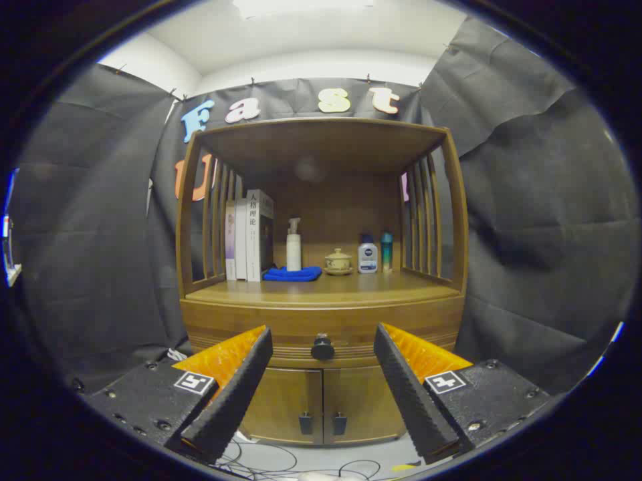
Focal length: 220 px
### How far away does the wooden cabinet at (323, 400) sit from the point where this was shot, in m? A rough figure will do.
approximately 0.30 m

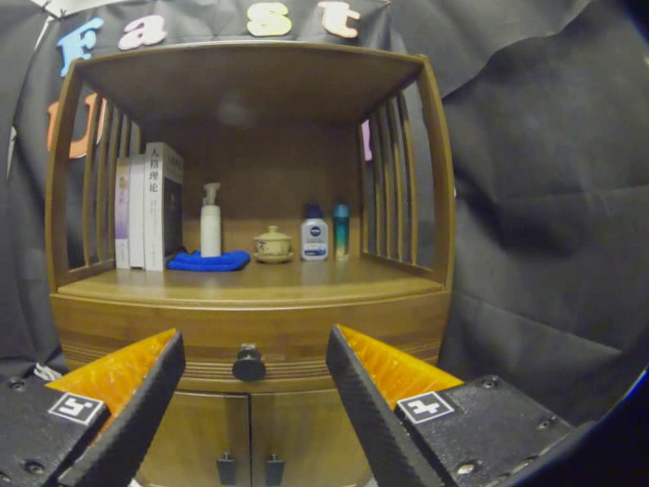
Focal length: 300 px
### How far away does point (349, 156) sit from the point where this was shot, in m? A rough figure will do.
approximately 0.72 m

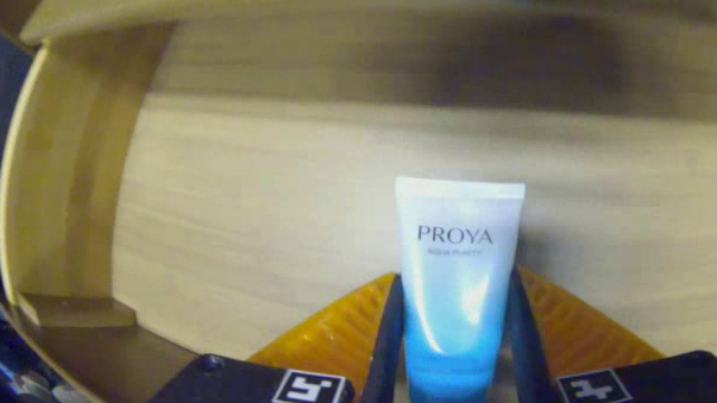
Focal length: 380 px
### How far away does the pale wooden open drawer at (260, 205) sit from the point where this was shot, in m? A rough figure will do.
approximately 0.23 m

